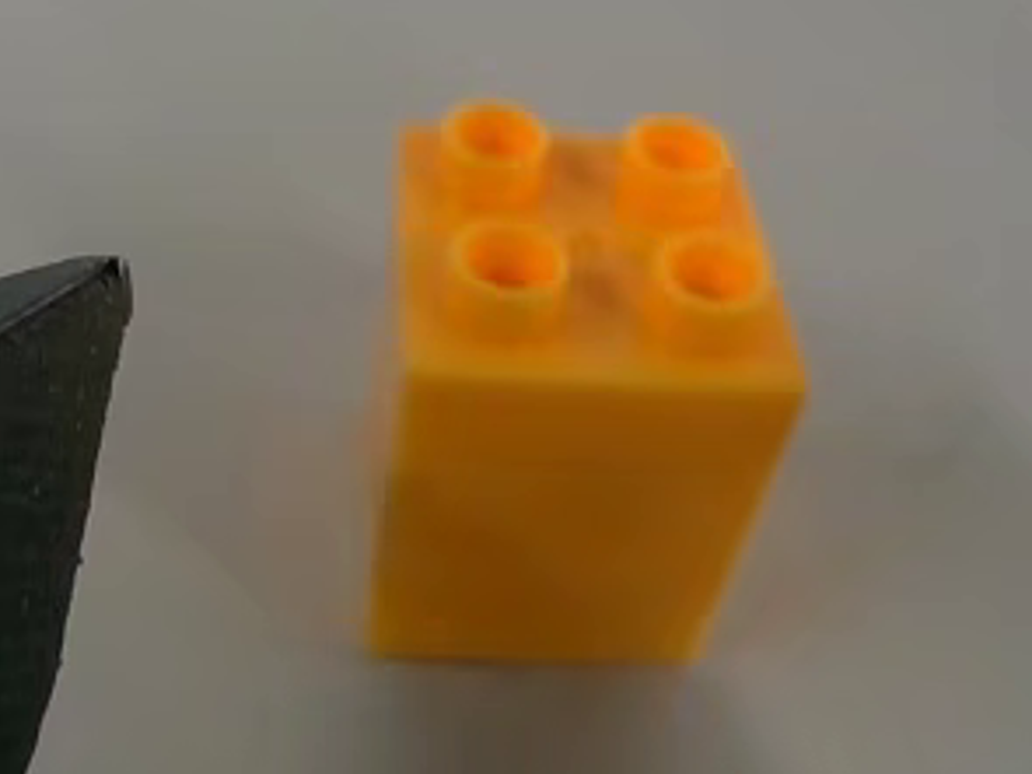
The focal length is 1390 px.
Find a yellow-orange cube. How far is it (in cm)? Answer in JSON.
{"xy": [589, 383], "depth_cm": 10.4}
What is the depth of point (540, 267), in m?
0.111
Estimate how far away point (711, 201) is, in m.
0.119
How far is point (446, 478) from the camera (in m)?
0.110
